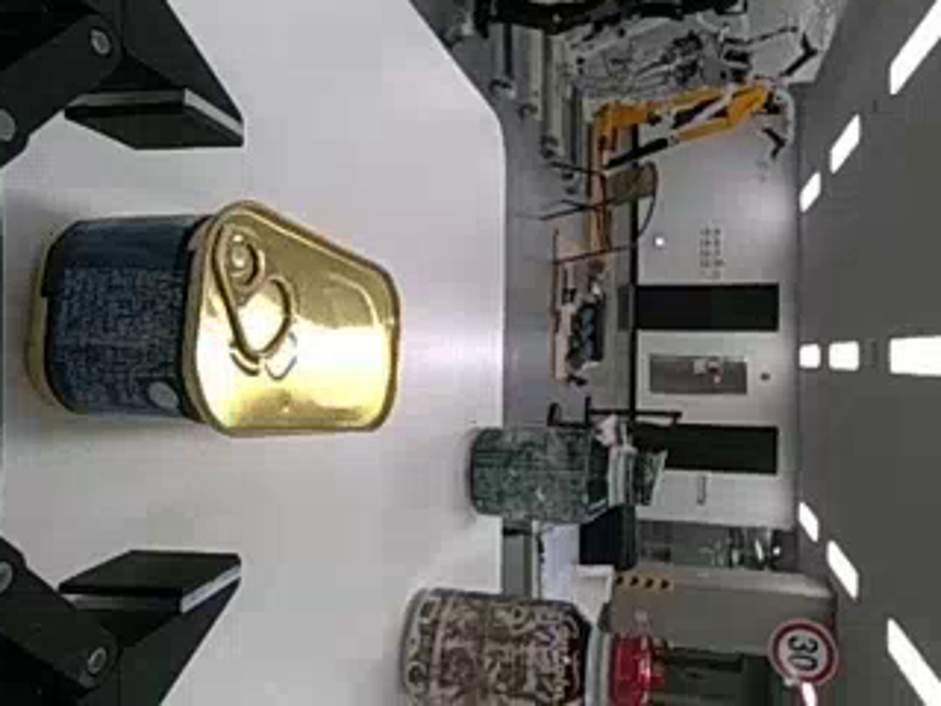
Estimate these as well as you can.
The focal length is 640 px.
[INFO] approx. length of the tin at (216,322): 0.10 m
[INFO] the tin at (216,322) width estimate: 0.05 m
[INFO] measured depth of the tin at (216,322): 0.14 m
